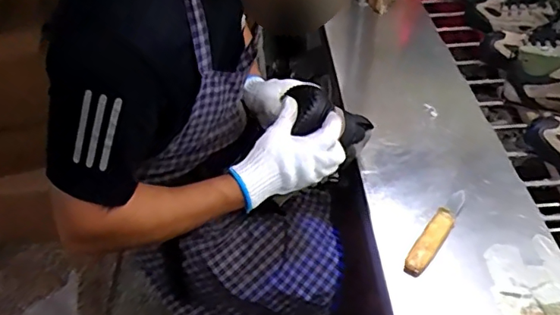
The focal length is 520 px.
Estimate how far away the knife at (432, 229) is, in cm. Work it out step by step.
Edges: (463, 190), (407, 274)
Real size parallel to the image plane ≈ 13.9 cm
Size in pixels = √((463 - 407)² + (274 - 190)²) = 101 px
Depth = focal length × real size / size in pixels = 520 × 13.9 / 101 = 71.6 cm
